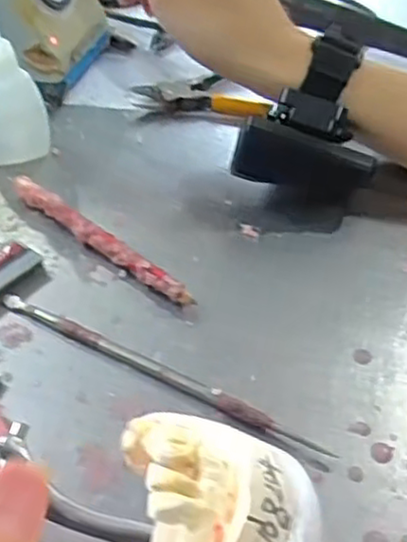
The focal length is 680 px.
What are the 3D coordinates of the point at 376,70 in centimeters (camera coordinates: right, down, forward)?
(9.0, -10.5, 34.8)

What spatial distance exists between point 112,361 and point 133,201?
0.11m

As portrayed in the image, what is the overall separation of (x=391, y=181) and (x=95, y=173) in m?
0.16

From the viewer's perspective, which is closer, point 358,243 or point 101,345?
point 101,345

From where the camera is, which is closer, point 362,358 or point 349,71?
point 362,358

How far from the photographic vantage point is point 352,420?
10.58 inches

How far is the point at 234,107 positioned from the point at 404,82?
0.11 metres

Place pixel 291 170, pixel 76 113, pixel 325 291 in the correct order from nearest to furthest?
pixel 325 291
pixel 291 170
pixel 76 113

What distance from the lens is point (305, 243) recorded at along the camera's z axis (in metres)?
0.34

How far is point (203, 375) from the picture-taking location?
280mm

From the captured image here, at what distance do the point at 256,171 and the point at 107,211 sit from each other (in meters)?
0.08

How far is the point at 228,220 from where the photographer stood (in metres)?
0.35

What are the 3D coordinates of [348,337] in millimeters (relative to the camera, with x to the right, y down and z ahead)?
(64, 29, 297)

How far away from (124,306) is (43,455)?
0.07 m

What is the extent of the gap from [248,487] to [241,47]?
0.25m

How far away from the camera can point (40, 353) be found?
0.29 meters

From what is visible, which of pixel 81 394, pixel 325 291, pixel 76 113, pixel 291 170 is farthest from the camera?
pixel 76 113

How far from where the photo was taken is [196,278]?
0.32 metres

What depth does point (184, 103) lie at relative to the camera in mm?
422

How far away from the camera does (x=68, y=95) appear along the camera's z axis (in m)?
0.42

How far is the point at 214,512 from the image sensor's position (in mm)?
138

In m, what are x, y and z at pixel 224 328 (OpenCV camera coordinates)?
(0.009, 0.025, 0.297)

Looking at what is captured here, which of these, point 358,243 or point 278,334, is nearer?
point 278,334
